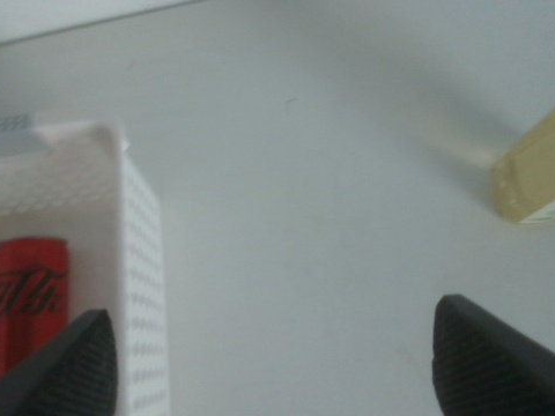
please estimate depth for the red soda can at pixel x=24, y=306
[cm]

The estimated depth of the red soda can at pixel x=24, y=306 from the camera is 35.8cm.

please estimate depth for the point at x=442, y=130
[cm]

The estimated depth of the point at x=442, y=130 from the camera is 44.8cm.

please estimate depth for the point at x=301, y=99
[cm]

The estimated depth of the point at x=301, y=99 from the camera is 46.7cm.

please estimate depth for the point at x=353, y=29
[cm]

The estimated depth of the point at x=353, y=29 from the camera is 48.0cm.

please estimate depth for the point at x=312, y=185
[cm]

The estimated depth of the point at x=312, y=185 from the camera is 44.6cm.

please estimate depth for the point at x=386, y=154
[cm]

The estimated depth of the point at x=386, y=154 from the camera is 44.7cm.

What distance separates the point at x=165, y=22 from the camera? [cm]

Seen from the camera, the point at x=165, y=22 lies at a depth of 50.0cm.

